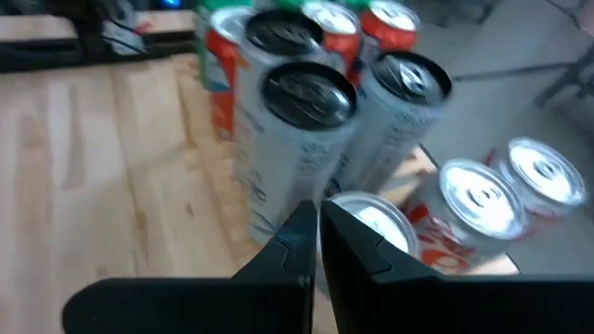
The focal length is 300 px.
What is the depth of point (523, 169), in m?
0.205
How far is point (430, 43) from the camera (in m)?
2.617
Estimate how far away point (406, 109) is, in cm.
17.6
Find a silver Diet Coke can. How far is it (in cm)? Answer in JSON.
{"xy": [533, 166], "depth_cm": 20.9}
